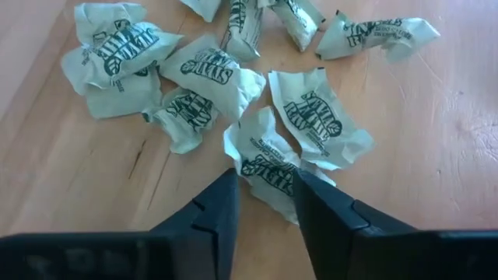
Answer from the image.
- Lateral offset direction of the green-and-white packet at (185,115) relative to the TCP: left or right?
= left
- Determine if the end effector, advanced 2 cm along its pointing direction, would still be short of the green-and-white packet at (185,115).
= no
